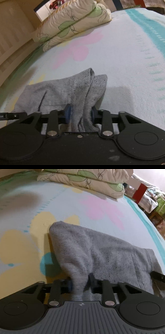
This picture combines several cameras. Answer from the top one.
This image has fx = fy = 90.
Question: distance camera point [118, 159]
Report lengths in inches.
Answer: I'd estimate 1.3 in.

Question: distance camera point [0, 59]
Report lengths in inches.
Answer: I'd estimate 25.2 in.

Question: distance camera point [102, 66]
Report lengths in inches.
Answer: I'd estimate 9.1 in.

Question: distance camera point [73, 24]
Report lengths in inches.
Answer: I'd estimate 23.0 in.

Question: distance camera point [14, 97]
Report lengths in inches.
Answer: I'd estimate 16.2 in.

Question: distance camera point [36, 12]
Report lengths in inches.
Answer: I'd estimate 36.4 in.

